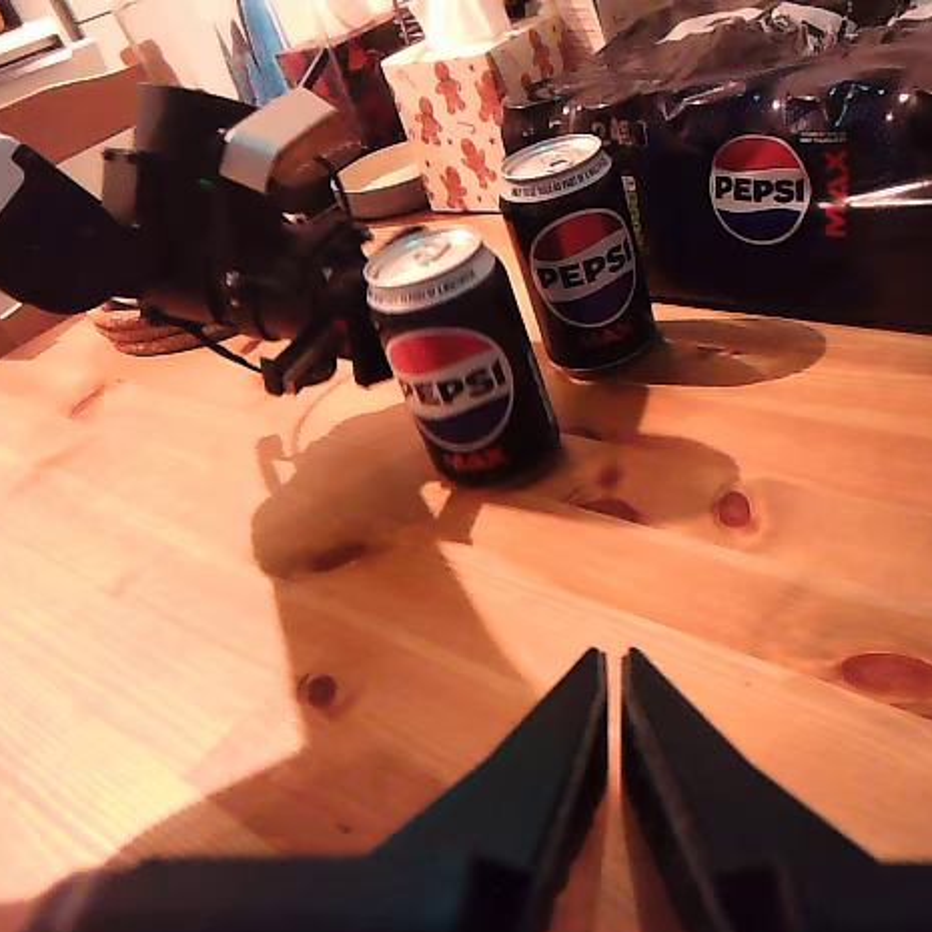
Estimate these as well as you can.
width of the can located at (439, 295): 0.06 meters.
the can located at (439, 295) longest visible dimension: 0.12 meters.
